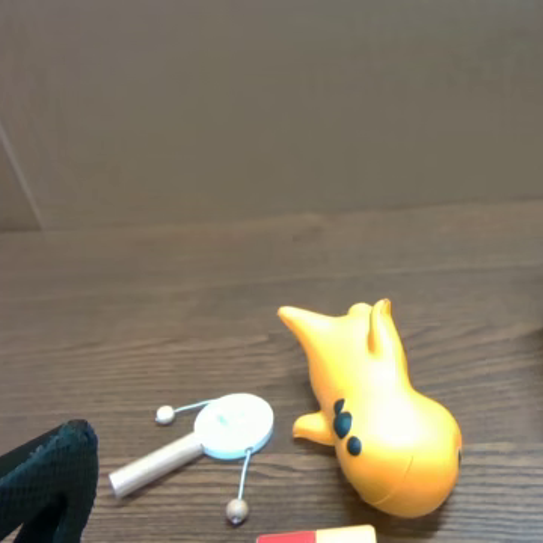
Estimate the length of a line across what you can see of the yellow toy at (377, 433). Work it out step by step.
Real size ≈ 13.6 cm
Endpoints: (310, 312), (422, 514)
Size in the image = sqrt((422 - 310)^2 + (514 - 312)^2) = 231 px
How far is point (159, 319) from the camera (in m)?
0.441
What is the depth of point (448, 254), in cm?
50.0
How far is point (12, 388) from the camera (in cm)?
37.3
